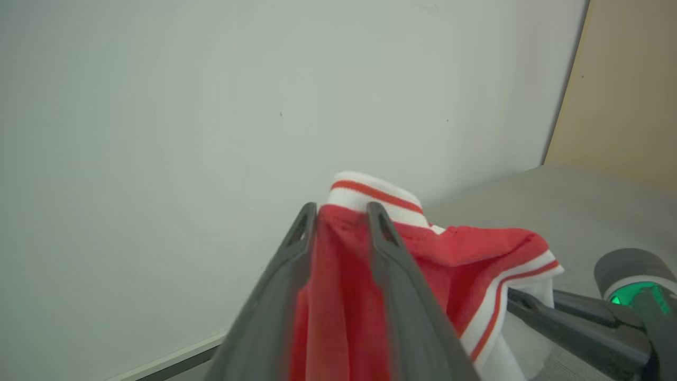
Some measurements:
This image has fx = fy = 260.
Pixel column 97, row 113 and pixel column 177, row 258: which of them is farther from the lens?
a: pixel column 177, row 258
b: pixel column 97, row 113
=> a
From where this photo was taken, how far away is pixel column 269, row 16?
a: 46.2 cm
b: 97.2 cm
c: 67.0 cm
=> a
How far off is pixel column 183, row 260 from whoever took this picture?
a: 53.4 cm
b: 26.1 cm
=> a
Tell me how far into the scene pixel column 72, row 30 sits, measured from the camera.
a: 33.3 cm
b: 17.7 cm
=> a
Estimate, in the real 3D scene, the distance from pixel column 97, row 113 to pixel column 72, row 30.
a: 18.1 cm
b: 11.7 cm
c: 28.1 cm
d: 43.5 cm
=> b
